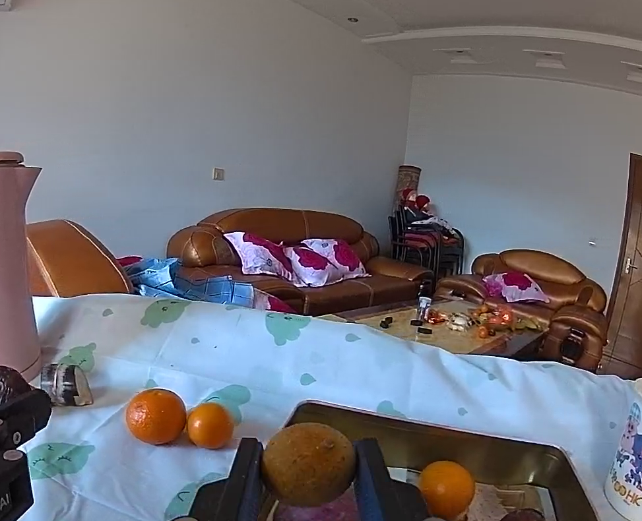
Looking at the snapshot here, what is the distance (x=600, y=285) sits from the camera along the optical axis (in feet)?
11.25

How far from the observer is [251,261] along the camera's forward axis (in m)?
2.48

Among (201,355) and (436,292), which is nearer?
(201,355)

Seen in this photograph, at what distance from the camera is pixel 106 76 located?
2198 mm

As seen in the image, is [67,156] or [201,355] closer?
[201,355]

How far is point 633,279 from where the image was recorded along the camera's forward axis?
10.630 feet

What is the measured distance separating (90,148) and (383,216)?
323.6 cm

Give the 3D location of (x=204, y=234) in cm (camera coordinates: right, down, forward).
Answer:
(-77.0, -19.1, 264.9)

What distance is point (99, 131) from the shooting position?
224.5 cm

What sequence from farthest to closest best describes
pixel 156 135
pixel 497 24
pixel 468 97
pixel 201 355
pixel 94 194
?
1. pixel 468 97
2. pixel 497 24
3. pixel 156 135
4. pixel 94 194
5. pixel 201 355

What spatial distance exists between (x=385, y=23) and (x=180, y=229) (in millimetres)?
2821

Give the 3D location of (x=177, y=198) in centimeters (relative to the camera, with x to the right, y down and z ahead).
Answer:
(-100.8, -47.5, 275.4)

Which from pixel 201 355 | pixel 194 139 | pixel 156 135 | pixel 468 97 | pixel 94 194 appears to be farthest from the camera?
pixel 468 97

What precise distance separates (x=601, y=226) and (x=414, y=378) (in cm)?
419.2

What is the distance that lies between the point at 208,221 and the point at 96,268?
1.67m

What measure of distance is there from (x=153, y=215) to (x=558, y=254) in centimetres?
376.2

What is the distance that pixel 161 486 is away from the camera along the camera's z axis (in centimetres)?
21.8

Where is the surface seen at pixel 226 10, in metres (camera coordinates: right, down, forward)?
(-0.703, -2.053, 2.753)

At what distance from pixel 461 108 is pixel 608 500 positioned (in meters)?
4.82

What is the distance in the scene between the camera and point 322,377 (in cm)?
35.8

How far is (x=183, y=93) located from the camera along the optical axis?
2.65m

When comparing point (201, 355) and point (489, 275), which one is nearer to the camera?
point (201, 355)

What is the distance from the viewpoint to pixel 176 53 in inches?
99.83
